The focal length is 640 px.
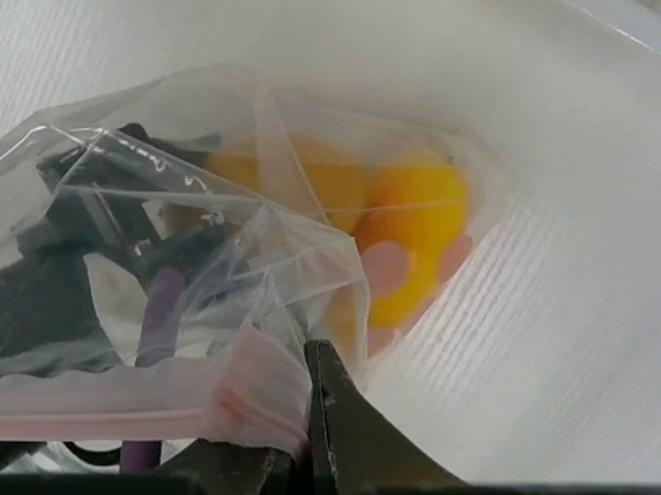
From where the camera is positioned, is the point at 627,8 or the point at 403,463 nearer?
the point at 403,463

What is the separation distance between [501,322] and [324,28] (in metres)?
0.19

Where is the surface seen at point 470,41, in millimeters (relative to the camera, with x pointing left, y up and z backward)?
(-72, 106, -330)

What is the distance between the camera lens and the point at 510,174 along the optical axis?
0.34 m

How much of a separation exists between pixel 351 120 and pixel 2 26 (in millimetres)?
192

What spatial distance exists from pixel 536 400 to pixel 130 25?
30.4cm

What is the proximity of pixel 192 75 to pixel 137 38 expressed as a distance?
35 mm

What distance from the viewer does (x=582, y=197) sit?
34.2 centimetres

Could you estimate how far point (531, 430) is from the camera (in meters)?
0.37

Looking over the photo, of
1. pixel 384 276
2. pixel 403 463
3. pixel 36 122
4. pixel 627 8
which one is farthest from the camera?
pixel 36 122

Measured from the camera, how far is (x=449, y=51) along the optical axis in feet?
1.09

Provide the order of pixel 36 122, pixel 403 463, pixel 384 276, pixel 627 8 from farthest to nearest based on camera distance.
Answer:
1. pixel 36 122
2. pixel 384 276
3. pixel 627 8
4. pixel 403 463

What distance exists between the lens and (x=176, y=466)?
0.08 meters

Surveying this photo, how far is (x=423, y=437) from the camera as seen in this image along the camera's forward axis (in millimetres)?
371

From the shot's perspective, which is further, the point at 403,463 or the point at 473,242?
the point at 473,242

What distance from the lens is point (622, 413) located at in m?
0.36

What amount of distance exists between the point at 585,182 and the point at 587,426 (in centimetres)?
14.1

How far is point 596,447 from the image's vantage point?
368mm

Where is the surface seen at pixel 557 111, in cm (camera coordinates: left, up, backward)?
(-11.9, 7.1, -33.5)

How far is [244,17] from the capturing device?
1.088ft

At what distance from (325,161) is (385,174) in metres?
0.03

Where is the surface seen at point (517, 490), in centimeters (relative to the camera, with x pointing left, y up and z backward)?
(-1.0, -1.3, -3.4)

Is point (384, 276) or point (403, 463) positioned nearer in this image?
point (403, 463)
